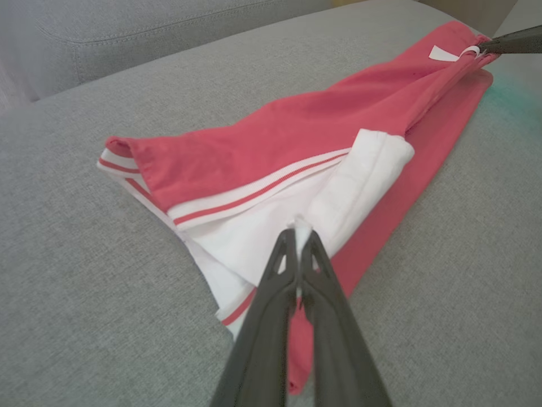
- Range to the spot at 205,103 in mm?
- Along the camera's viewing axis, the spot at 205,103 is 262mm out.
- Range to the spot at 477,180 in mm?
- Along the camera's viewing axis, the spot at 477,180 is 238mm out.
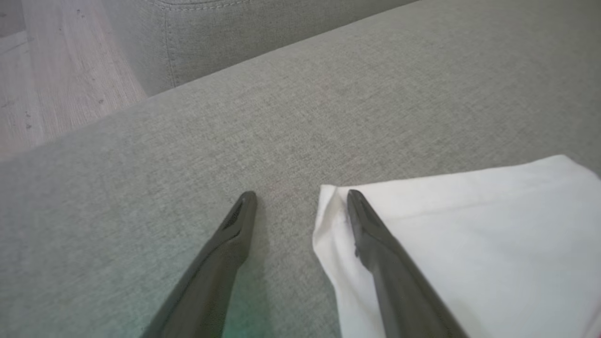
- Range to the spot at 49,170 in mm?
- Along the camera's viewing axis, the spot at 49,170 is 114mm out.
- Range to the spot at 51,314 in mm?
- Along the camera's viewing axis, the spot at 51,314 is 87mm out.
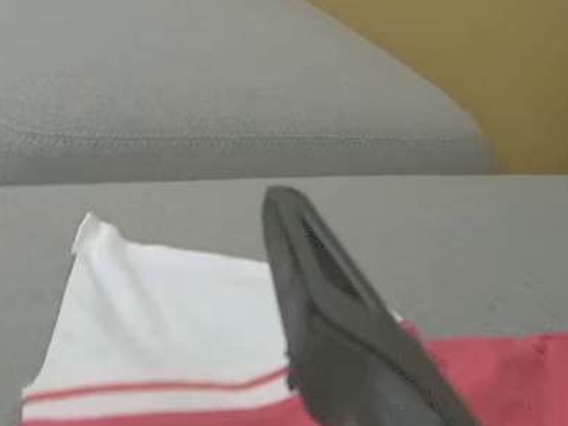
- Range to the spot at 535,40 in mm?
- Along the camera's viewing axis, the spot at 535,40 is 800mm out.
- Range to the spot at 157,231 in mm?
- Along the camera's viewing axis, the spot at 157,231 is 377mm out.
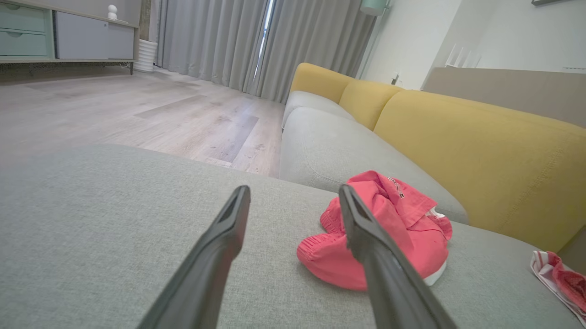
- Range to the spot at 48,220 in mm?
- Along the camera's viewing axis, the spot at 48,220 is 204mm out.
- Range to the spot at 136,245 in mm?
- Along the camera's viewing axis, the spot at 136,245 is 205mm out.
